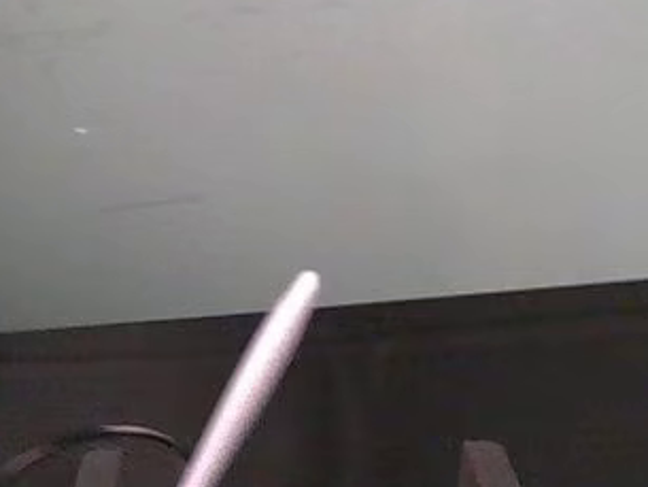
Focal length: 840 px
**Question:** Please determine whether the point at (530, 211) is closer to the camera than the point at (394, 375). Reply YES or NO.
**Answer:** NO

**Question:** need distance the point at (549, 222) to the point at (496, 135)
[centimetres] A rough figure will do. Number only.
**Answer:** 11

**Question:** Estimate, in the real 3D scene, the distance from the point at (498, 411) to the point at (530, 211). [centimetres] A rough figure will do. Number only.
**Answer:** 44

